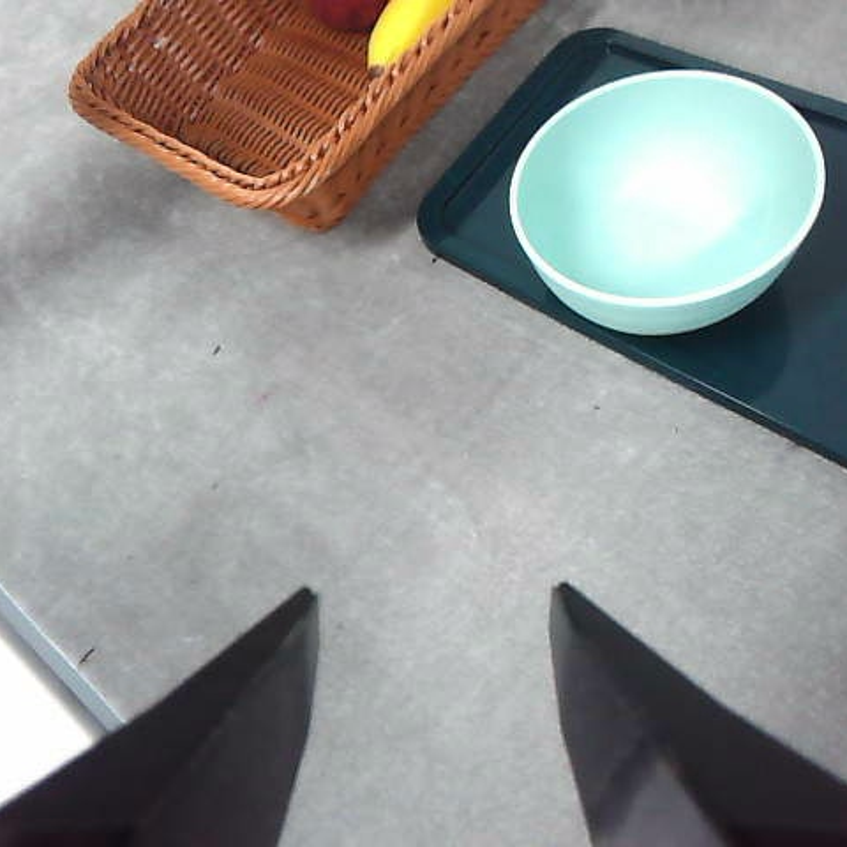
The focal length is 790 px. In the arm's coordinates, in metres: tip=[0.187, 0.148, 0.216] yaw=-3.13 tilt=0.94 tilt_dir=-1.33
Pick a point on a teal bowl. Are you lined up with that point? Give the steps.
Teal bowl: at (669, 193)
Going straight down, the gripper lands at: (584, 774)
Offset right in the image ≈ 0.063 m
Offset up in the image ≈ 0.245 m
Image right, in the arm's axes = (cos(yaw), sin(yaw)) = (cos(-3.13), sin(-3.13)) = (-1.000, -0.012)
Image up, in the arm's axes = (-sin(yaw), cos(yaw)) = (0.012, -1.000)
Move = offset right × image right + offset up × image up = 0.063 × (-1.000, -0.012) + 0.245 × (0.012, -1.000) = (-0.060, -0.246) m
Goal = tip + move = (0.187, 0.148) + (-0.060, -0.246) = (0.127, -0.098) m
Length of the move = √((-0.060)² + (-0.246)²) = 0.253 m
Lined up (within 0.02 m)? 0.253 ≥ 0.02, so no
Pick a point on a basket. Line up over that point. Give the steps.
Basket: at (246, 96)
Going straight down, the gripper lands at: (584, 774)
Offset right in the image ≈ -0.166 m
Offset up in the image ≈ 0.376 m
Image right, in the arm's axes = (cos(yaw), sin(yaw)) = (cos(-3.13), sin(-3.13)) = (-1.000, -0.012)
Image up, in the arm's axes = (-sin(yaw), cos(yaw)) = (0.012, -1.000)
Move = offset right × image right + offset up × image up = -0.166 × (-1.000, -0.012) + 0.376 × (0.012, -1.000) = (0.171, -0.374) m
Goal = tip + move = (0.187, 0.148) + (0.171, -0.374) = (0.358, -0.226) m
Length of the move = √(0.171² + (-0.374)²) = 0.411 m
Already lined up (within 0.02 m)? 0.411 ≥ 0.02, so no
